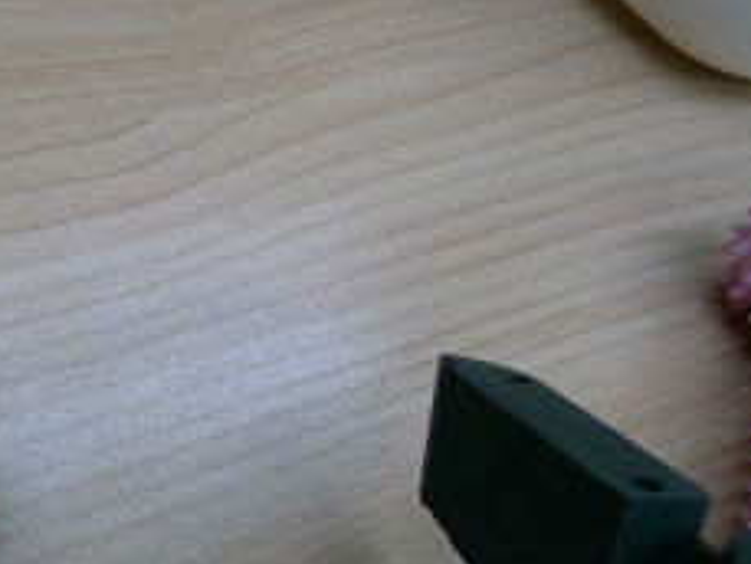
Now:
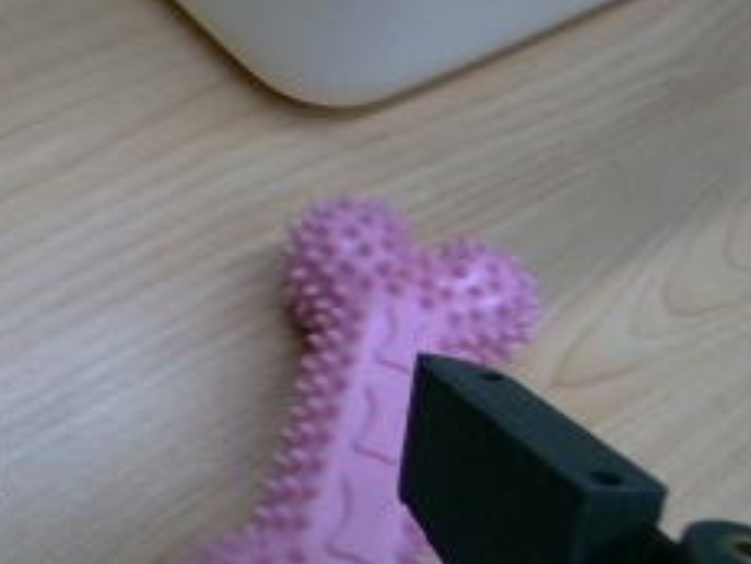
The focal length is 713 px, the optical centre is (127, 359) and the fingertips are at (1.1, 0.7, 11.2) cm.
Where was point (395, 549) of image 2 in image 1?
out of view
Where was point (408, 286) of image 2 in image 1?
out of view
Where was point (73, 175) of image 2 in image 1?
[444, 106]
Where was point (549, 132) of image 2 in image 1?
out of view
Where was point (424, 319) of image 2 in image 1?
out of view
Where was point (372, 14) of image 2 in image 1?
out of view
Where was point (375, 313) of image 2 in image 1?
out of view
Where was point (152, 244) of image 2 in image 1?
[544, 198]
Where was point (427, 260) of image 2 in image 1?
out of view
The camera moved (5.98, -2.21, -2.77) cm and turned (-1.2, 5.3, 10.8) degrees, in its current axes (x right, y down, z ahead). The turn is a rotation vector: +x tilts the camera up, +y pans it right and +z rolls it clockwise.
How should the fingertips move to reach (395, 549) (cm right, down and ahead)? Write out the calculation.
Match in image 1: out of view, so can't triangulate
Depth ≈ 12.2 cm
Right of the camera = (x - centre x) · depth / focal length = (395 - 127) · 12.2 / 713 = 4.6 cm
Down from the camera = (y - centre y) · depth / focal length = (549 - 359) · 12.2 / 713 = 3.3 cm
From the fingertips = (right, down, depth) - fingertips = (4.6, 3.3, 12.2) - (1.1, 0.7, 11.2) = (3.5, 2.6, 1.0) cm
If I closed now, would that point be between the fingertips? no
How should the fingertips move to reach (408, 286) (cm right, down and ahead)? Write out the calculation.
Match in image 1: out of view, so can't triangulate
Depth ≈ 15.0 cm
Right of the camera = (x - centre x) · depth / focal length = (408 - 127) · 15.0 / 713 = 5.9 cm
Down from the camera = (y - centre y) · depth / focal length = (286 - 359) · 15.0 / 713 = -1.5 cm
From the fingertips = (right, down, depth) - fingertips = (5.9, -1.5, 15.0) - (1.1, 0.7, 11.2) = (4.8, -2.2, 3.8) cm
If I closed now, would that point be between the fingertips? no
